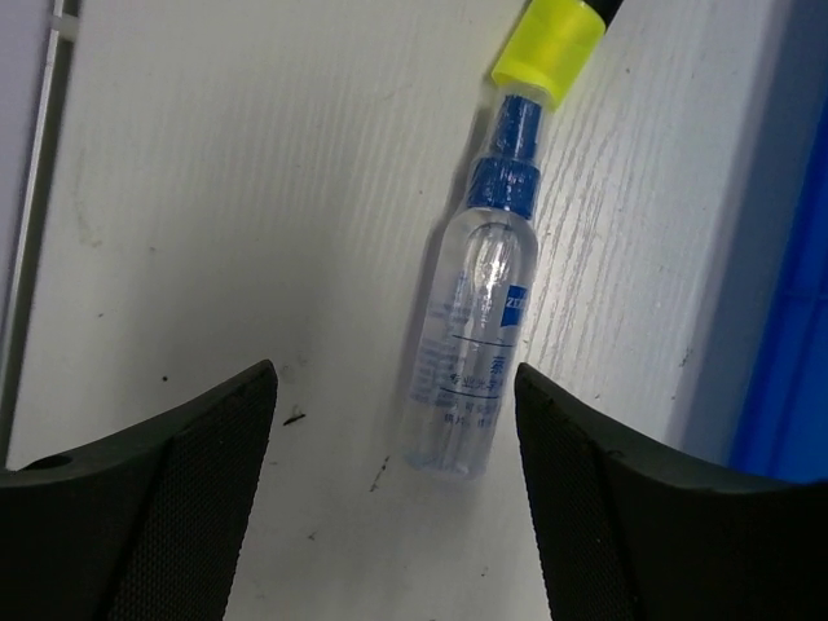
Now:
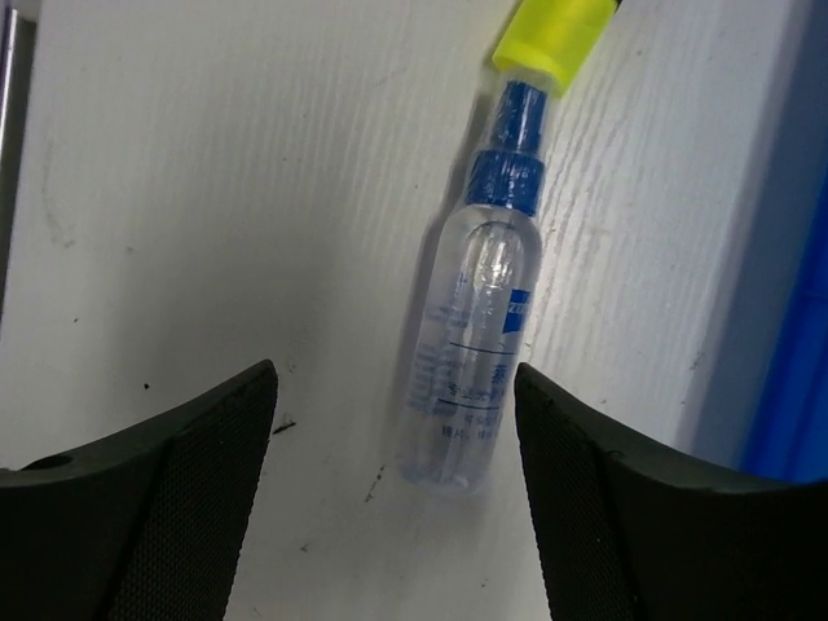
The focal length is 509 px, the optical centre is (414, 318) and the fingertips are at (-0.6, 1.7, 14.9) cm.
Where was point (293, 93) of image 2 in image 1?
[307, 106]
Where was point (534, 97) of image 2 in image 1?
[530, 109]
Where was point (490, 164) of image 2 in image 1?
[490, 171]
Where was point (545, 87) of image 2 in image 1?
[540, 100]
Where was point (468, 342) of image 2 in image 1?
[469, 334]
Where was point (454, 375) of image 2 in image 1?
[456, 368]
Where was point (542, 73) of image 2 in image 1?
[537, 87]
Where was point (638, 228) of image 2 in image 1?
[628, 232]
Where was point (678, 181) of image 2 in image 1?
[665, 189]
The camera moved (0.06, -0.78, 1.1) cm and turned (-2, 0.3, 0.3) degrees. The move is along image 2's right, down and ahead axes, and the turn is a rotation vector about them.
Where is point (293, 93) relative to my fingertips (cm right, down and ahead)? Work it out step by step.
In image 1: (307, 106)
Lens distortion: small
With the camera's turn undone = (307, 106) rotated by (2, -0.3, -0.3) degrees = (301, 85)
Disparity in x = 301 − 293 = 8 px, too small to triangulate
Estimated depth ≈ 16.9 cm
Right of the camera = (x − centre x) × depth ÷ focal length = (293 − 414) × 16.9 ÷ 509 = -4.0 cm
Down from the camera = (y − centre y) × depth ÷ focal length = (93 − 318) × 16.9 ÷ 509 = -7.5 cm
Offset = (right, down, depth) − fingertips = (-4.0, -7.5, 16.9) − (-0.6, 1.7, 14.9) = (-3.4, -9.2, 2.0) cm
If I closed now, would that point be between the fingertips? no
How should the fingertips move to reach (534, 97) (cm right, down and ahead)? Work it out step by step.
In image 1: (530, 109)
Lens distortion: small
With the camera's turn undone = (530, 109) rotated by (2, -0.3, -0.3) degrees = (528, 88)
Disparity in y = 88 − 97 = -9 px, too small to triangulate
Estimated depth ≈ 15.3 cm
Right of the camera = (x − centre x) × depth ÷ focal length = (534 − 414) × 15.3 ÷ 509 = 3.6 cm
Down from the camera = (y − centre y) × depth ÷ focal length = (97 − 318) × 15.3 ÷ 509 = -6.6 cm
Offset = (right, down, depth) − fingertips = (3.6, -6.6, 15.3) − (-0.6, 1.7, 14.9) = (4.2, -8.3, 0.4) cm
If I closed now, would that point be between the fingertips? no
